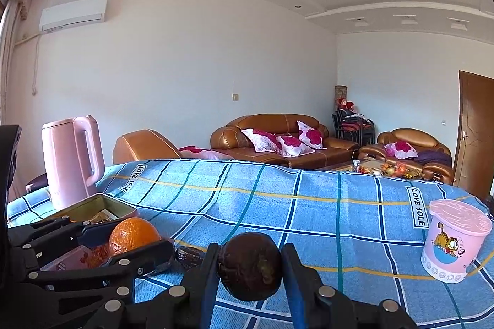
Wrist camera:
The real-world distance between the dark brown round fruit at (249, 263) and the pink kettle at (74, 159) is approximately 51.0 cm.
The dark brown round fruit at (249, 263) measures 3.1 cm across.
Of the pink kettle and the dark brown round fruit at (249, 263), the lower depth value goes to the dark brown round fruit.
